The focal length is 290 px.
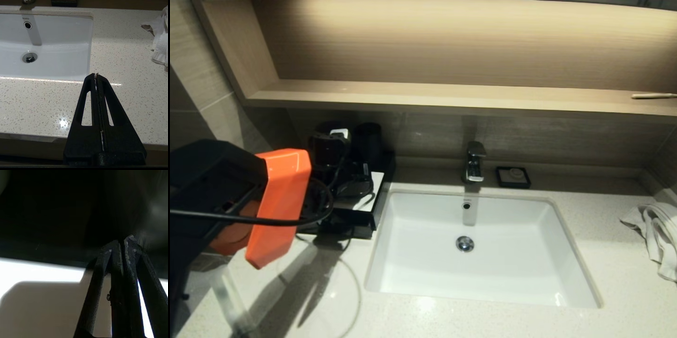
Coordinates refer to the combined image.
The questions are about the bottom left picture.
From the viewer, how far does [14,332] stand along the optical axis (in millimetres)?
132

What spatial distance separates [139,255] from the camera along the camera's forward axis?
0.392ft

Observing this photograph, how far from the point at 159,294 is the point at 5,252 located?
3.37 inches

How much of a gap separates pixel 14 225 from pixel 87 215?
0.041 m

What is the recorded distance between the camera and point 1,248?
15.0 centimetres

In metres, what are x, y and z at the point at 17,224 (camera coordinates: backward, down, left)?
(-0.158, -0.016, 0.036)

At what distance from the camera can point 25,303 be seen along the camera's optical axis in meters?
0.138

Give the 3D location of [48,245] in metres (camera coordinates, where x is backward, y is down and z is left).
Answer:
(-0.153, -0.004, 0.019)

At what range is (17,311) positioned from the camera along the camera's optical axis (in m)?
0.136

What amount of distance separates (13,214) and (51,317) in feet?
0.205

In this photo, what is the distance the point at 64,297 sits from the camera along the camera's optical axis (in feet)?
0.460

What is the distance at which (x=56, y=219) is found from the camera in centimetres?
16.1

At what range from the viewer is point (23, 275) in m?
0.144

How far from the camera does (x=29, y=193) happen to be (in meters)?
0.168

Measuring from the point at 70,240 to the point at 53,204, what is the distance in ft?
0.087

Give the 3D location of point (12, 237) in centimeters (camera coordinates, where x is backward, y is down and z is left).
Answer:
(-15.4, -0.9, 3.8)
